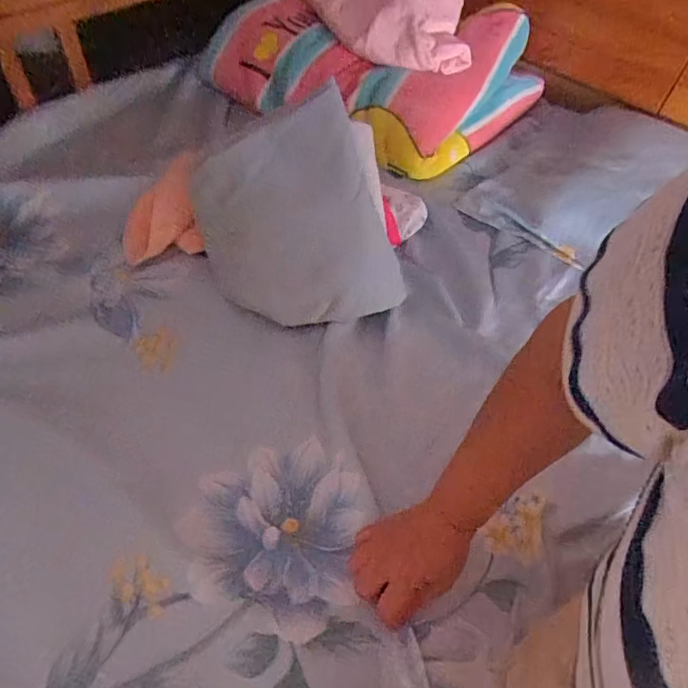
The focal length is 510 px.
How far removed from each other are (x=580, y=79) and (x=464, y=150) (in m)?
0.32

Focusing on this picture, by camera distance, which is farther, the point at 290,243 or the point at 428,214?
the point at 428,214

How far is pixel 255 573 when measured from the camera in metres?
0.50

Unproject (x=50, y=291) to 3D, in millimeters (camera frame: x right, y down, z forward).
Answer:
(-395, -71, 687)

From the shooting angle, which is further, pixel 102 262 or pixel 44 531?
pixel 102 262

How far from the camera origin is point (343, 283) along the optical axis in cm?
67.7

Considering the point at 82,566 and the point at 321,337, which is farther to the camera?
the point at 321,337

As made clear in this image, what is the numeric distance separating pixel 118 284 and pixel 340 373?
0.34 metres

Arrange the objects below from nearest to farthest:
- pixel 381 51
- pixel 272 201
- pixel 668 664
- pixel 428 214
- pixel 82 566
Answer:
pixel 668 664, pixel 82 566, pixel 272 201, pixel 428 214, pixel 381 51

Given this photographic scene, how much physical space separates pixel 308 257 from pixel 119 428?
31.1 centimetres

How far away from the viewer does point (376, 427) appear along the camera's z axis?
0.64 meters

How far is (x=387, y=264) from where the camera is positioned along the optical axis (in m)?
0.69

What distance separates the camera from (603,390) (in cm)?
23.6

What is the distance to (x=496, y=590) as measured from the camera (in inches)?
20.48

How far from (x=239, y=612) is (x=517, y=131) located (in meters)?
0.91

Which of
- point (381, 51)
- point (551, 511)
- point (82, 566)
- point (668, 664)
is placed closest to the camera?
point (668, 664)

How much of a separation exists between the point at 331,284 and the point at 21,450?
0.40m

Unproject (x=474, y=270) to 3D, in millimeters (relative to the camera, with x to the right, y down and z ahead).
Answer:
(194, -110, 762)

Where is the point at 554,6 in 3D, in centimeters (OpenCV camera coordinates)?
(37.8, -60.6, 91.6)

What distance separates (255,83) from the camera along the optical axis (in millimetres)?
932

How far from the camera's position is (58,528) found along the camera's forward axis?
1.660ft

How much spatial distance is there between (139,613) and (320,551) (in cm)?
18.0

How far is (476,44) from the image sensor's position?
965 millimetres
